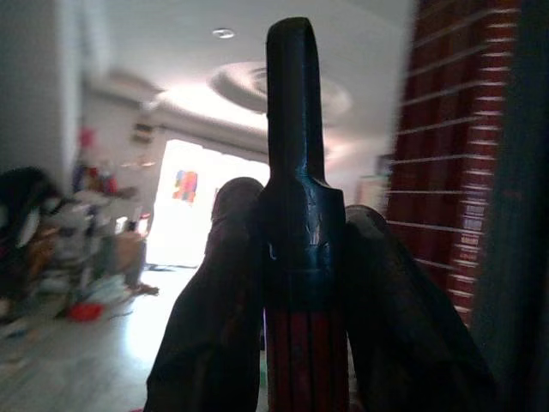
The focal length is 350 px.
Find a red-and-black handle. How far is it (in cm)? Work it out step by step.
Pixel: (302, 210)
Edges: (261, 216), (344, 214)
Size in pixels = √((344 − 261)² + (216 − 214)²) = 83 px
True size ≈ 2.0 cm
Distance = focal length × true size / size in pixels = 350 × 2.0 / 83 = 8.4 cm
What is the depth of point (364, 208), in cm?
9.4
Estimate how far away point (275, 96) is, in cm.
8.4
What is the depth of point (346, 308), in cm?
8.2
